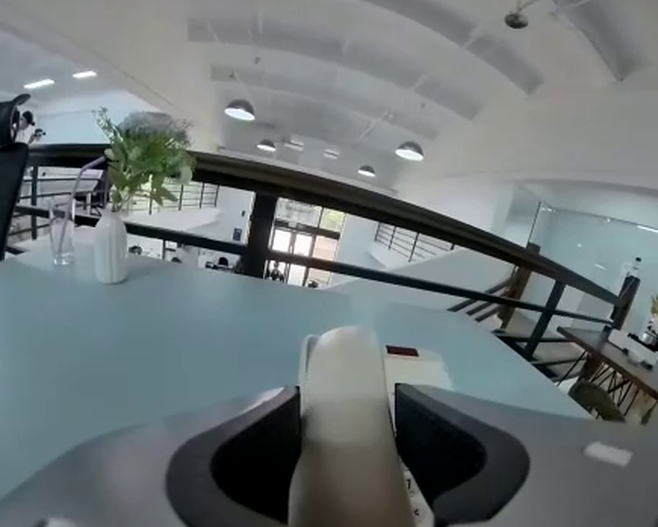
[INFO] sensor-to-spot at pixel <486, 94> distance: 2.8m.
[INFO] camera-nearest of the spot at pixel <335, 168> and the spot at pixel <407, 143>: The spot at pixel <407, 143>.
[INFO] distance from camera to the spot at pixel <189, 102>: 3.9m.
